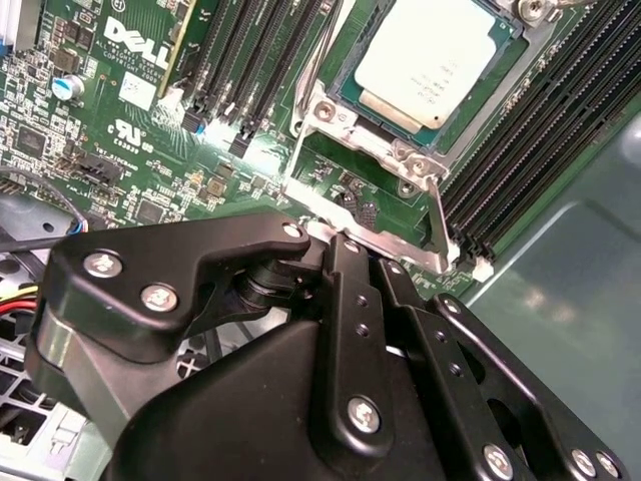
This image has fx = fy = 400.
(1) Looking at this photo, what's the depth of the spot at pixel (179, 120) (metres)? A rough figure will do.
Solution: Its depth is about 0.17 metres.
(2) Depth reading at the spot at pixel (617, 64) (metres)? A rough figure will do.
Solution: The camera is 0.15 metres from the spot at pixel (617, 64).
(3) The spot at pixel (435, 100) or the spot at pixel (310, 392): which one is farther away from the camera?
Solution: Farther: the spot at pixel (435, 100)
